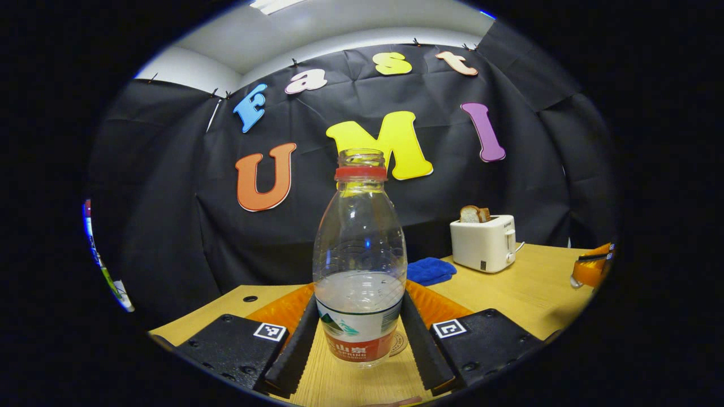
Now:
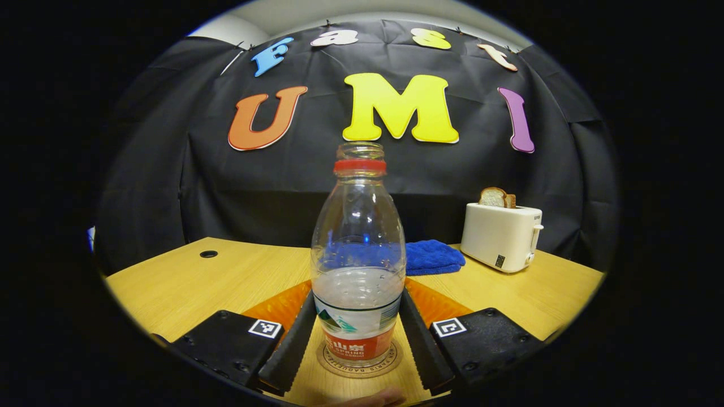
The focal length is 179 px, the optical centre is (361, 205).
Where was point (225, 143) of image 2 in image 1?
[237, 205]
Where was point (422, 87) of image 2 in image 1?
[394, 127]
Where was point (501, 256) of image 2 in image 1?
[483, 261]
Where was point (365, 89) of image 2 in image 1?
[346, 140]
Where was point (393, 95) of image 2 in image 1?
[371, 141]
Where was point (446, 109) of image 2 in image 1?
[417, 143]
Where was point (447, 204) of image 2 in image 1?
[434, 226]
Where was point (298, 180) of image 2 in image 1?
[311, 230]
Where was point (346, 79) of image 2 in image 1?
[327, 132]
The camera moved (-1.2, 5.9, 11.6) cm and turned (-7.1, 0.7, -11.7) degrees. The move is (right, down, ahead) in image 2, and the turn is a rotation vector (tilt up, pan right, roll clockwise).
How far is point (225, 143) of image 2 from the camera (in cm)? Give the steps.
Same point in image 1: (237, 205)
Lens distortion: too large to triangulate
Depth ~ 43.1 cm
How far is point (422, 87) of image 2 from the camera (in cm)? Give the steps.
Same point in image 1: (394, 127)
Lens distortion: too large to triangulate
Depth ~ 40.5 cm
